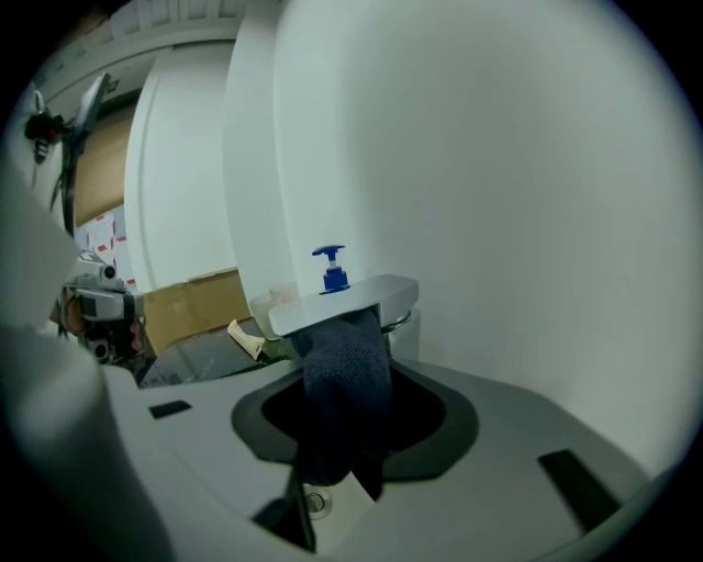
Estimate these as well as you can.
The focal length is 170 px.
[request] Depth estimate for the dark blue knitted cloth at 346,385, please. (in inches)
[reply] 2.8 inches.
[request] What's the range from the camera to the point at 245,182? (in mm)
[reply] 472 millimetres.
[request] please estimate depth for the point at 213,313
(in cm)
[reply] 71.1 centimetres.
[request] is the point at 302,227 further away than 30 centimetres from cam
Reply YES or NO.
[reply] YES.
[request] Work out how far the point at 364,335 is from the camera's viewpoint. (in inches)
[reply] 3.4 inches.
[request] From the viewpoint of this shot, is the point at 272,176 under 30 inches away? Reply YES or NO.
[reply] YES.
